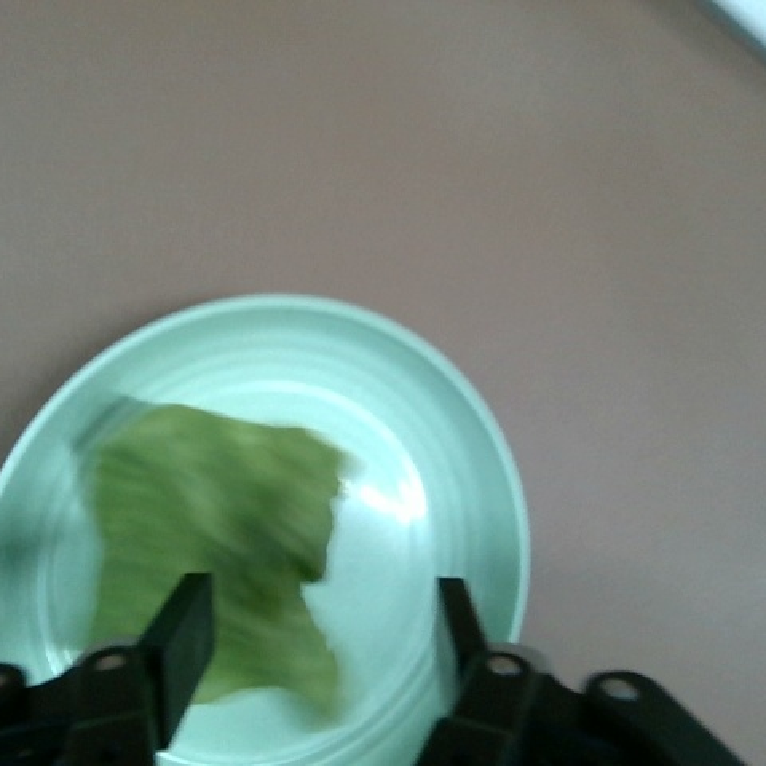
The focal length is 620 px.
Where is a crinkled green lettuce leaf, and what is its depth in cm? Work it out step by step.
Position in the image: (200, 490)
Opposite edges: (104, 556), (324, 560)
Size in pixels = √((324 − 104)² + (560 − 556)²) = 220 px
Physical size ≈ 7.4 cm
Depth = focal length × physical size / size in pixels = 620 × 7.4 / 220 = 20.9 cm
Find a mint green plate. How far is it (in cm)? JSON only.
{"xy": [430, 506], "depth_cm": 25.0}
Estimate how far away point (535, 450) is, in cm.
27.5
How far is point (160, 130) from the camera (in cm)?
22.0
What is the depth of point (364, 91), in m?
0.25
